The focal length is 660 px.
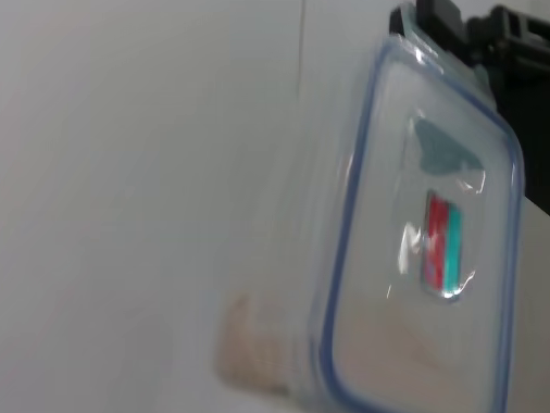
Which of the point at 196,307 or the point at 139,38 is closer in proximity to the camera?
the point at 139,38

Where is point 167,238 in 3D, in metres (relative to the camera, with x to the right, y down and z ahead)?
(-0.077, 0.023, 0.482)

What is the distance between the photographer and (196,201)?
1.657 feet

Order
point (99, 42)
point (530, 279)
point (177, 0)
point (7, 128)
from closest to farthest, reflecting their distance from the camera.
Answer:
1. point (7, 128)
2. point (99, 42)
3. point (177, 0)
4. point (530, 279)

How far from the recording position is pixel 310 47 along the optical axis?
63.1 centimetres

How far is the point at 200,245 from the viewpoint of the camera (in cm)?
51.6

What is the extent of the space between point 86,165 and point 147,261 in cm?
8.9

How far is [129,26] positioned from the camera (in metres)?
0.426

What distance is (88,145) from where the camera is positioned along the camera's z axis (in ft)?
1.336

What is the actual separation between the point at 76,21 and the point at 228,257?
9.18 inches

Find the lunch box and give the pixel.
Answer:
[430,257]

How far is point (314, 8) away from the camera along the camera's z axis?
0.632 m

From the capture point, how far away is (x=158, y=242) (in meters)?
0.473

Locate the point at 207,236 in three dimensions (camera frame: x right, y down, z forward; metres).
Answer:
(-0.053, 0.024, 0.522)

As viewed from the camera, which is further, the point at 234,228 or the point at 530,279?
the point at 530,279

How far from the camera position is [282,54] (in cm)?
59.0

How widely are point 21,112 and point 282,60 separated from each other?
27.9cm
